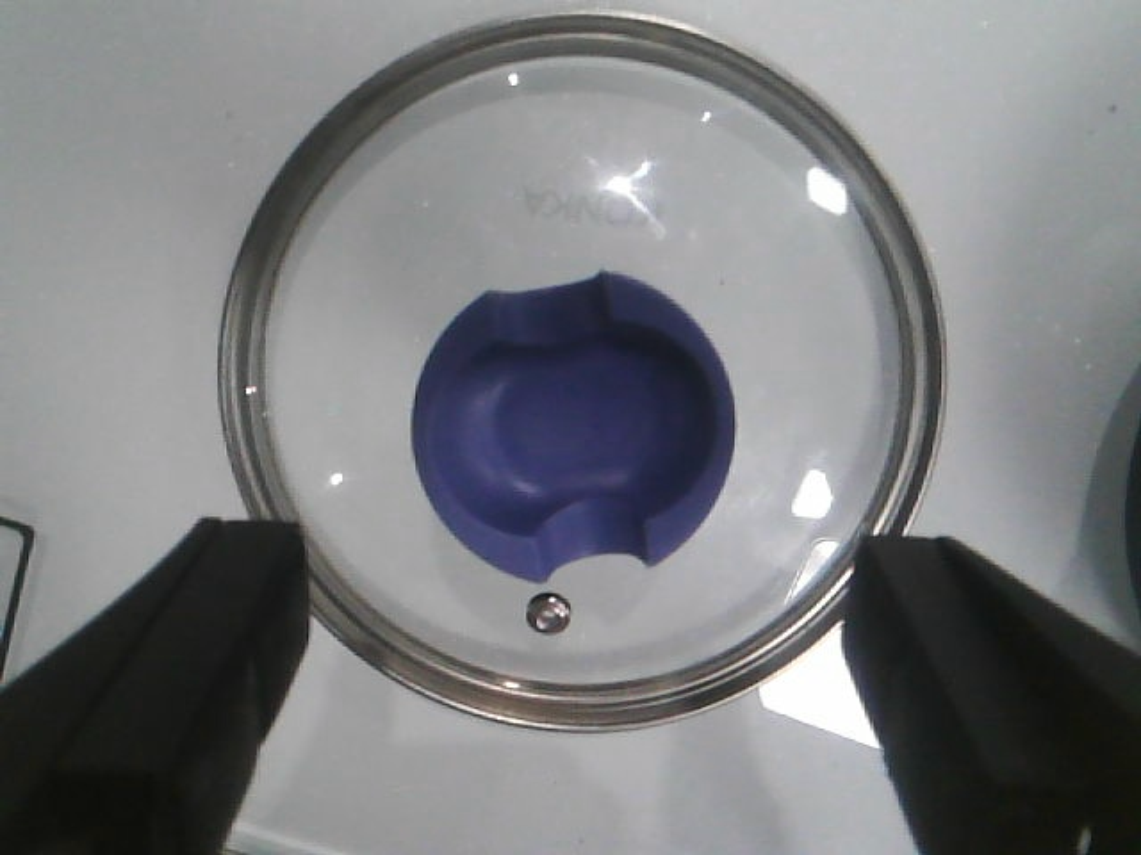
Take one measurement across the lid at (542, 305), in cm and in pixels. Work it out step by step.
True size ≈ 17.7 cm
Edges: (389, 68), (776, 669)
Size in pixels = √((776 − 389)² + (669 − 68)²) = 715 px
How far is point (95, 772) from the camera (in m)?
0.07
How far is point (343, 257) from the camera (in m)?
0.22
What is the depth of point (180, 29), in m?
0.21
